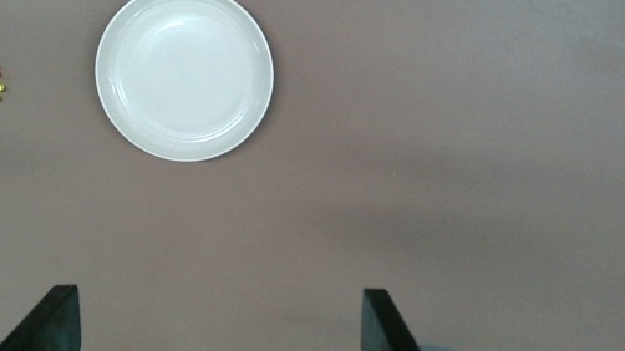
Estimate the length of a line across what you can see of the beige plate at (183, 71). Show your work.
Actual size ≈ 20.0 cm
Edge pixels: (95, 73), (273, 73)
Size in the image = 273 - 95 = 178 px
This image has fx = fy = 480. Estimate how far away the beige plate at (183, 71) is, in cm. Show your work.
Distance = focal length · actual size / size in the image = 480 · 20.0 / 178 = 53.9 cm
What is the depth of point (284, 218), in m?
0.599
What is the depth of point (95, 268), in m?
0.612
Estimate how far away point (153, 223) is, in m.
0.600
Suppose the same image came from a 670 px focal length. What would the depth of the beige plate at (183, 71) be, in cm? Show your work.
Distance = focal length · actual size / size in the image = 670 · 20.0 / 178 = 75.3 cm
